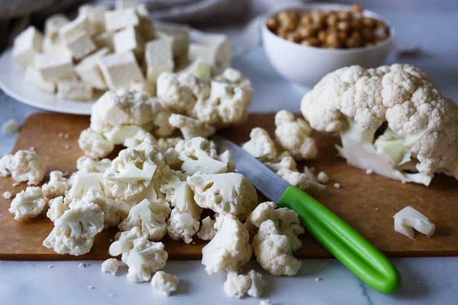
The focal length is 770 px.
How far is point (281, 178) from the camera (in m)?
0.514
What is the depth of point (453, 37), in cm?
79.6
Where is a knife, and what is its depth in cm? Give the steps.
Position in the image: (319, 222)
Edge pixels: (215, 136), (398, 287)
Size in the image = √((398 − 215)² + (287 − 136)²) = 237 px
Physical size ≈ 14.5 cm
Depth = focal length × physical size ÷ size in the image = 770 × 14.5 ÷ 237 = 47.1 cm
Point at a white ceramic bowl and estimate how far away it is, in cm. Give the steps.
Position in the image: (317, 57)
Edge pixels: (266, 53), (391, 45)
Size in the image = √((391 − 266)² + (53 − 45)²) = 125 px
Physical size ≈ 10.2 cm
Depth = focal length × physical size ÷ size in the image = 770 × 10.2 ÷ 125 = 62.8 cm
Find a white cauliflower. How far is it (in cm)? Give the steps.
Position in the image: (224, 193)
Edge pixels: (188, 183), (257, 202)
Size in the image = √((257 − 188)² + (202 − 183)²) = 72 px
Physical size ≈ 4.5 cm
Depth = focal length × physical size ÷ size in the image = 770 × 4.5 ÷ 72 = 48.1 cm
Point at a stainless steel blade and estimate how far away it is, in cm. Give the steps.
Position in the image: (253, 170)
Edge pixels: (214, 136), (282, 194)
Size in the image = √((282 − 214)² + (194 − 136)²) = 89 px
Physical size ≈ 6.1 cm
Depth = focal length × physical size ÷ size in the image = 770 × 6.1 ÷ 89 = 52.8 cm
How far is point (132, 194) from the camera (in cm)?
48.3
